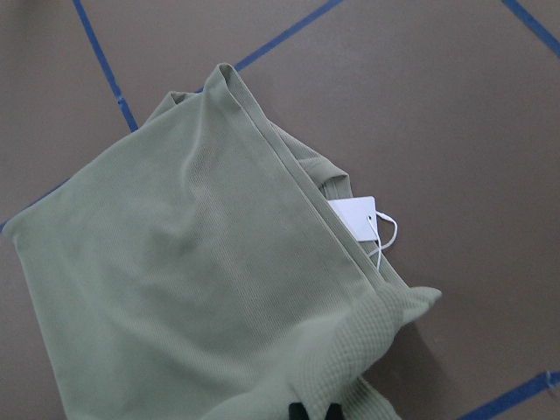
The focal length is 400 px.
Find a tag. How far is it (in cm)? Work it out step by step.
Position in the image: (353, 210)
Edges: (351, 198), (355, 237)
Apparent span = √((355 - 351)² + (237 - 198)²) = 39 px
Physical span ≈ 3.7 cm
Distance from the camera = focal length × physical span / apparent span = 400 × 3.7 / 39 = 37.9 cm
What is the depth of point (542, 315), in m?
0.31
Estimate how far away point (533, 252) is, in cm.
32.2
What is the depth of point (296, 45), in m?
0.44
